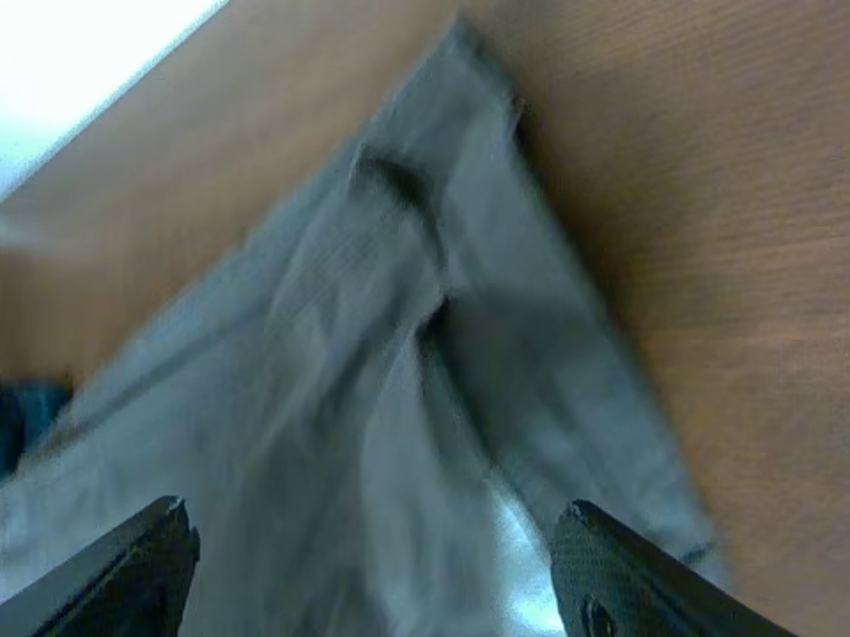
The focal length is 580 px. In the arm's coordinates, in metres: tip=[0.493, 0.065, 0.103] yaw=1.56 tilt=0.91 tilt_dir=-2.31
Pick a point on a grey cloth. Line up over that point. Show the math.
Grey cloth: pixel (379, 390)
Where the gripper would land: (615, 469)
Gap right in the image ≈ -0.085 m
Gap up in the image ≈ 0.022 m
Image right, in the arm's axes = (cos(yaw), sin(yaw)) = (cos(1.56), sin(1.56)) = (0.011, 1.000)
Image up, in the arm's axes = (-sin(yaw), cos(yaw)) = (-1.000, 0.011)
Move = gap right · image right + gap up · image up = -0.085 · (0.011, 1.000) + 0.022 · (-1.000, 0.011) = (-0.023, -0.085) m
Target = tip + move = (0.493, 0.065) + (-0.023, -0.085) = (0.470, -0.020) m
Length of the move = √((-0.023)² + (-0.085)²) = 0.088 m
Lined up before the move (within 0.02 m)? 0.088 ≥ 0.02, so no
